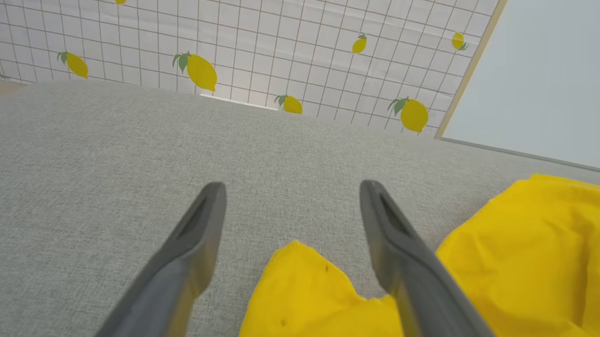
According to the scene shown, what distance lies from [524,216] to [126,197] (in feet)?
0.991

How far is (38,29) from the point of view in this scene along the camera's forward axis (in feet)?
2.613

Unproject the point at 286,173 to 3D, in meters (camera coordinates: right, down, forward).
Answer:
(-0.012, 0.003, 0.286)

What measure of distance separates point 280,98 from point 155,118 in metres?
0.606

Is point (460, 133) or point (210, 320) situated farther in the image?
point (460, 133)

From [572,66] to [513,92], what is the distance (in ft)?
0.577

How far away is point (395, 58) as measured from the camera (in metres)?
0.850

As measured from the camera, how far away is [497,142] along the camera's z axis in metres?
1.182

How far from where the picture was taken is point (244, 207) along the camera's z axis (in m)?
0.240

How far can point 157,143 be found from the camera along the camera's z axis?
28.9cm

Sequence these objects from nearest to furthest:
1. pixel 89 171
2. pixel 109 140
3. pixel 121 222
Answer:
pixel 121 222 → pixel 89 171 → pixel 109 140

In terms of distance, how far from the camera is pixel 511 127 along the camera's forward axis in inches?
45.57

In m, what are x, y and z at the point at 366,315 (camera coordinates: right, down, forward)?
(0.031, 0.069, 0.160)

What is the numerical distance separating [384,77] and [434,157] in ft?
1.807

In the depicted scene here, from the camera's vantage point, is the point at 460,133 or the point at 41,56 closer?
the point at 41,56

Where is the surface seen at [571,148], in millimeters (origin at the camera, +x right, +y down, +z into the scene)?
(944, -70, 1205)

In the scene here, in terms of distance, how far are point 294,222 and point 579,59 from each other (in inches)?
47.79

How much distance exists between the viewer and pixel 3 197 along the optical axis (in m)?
0.207

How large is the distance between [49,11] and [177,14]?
323mm

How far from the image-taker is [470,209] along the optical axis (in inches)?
11.70

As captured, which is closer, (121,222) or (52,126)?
(121,222)

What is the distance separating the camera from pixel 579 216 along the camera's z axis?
0.285 metres

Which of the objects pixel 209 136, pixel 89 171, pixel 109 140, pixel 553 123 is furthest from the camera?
pixel 553 123
